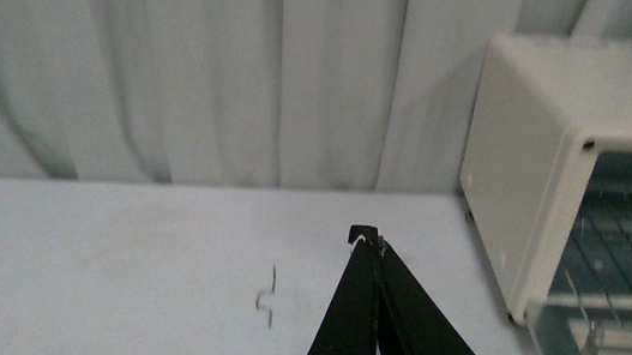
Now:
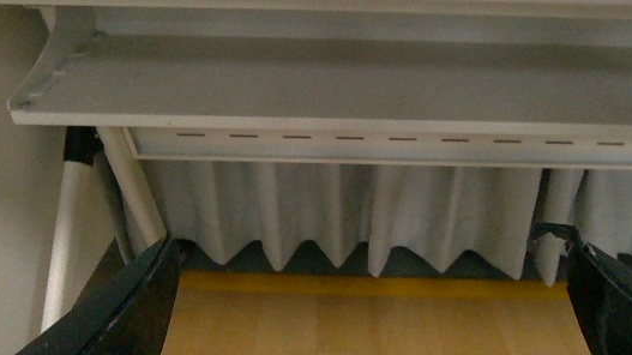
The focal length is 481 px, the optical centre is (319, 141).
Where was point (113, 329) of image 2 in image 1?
on the gripper
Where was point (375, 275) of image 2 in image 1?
hidden
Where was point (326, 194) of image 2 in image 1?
hidden
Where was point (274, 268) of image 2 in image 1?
hidden
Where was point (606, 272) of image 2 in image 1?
on the gripper
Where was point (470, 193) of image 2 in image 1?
hidden
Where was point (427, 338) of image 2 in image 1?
out of view
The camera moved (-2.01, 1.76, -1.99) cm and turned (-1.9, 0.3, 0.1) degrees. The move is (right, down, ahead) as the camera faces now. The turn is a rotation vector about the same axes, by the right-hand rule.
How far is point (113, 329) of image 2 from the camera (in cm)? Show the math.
In image 1: it moves with the camera, so can't triangulate
Depth ≈ 7.3 cm
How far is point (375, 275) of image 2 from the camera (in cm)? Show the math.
In image 1: hidden, so can't triangulate
Depth ≈ 92.5 cm
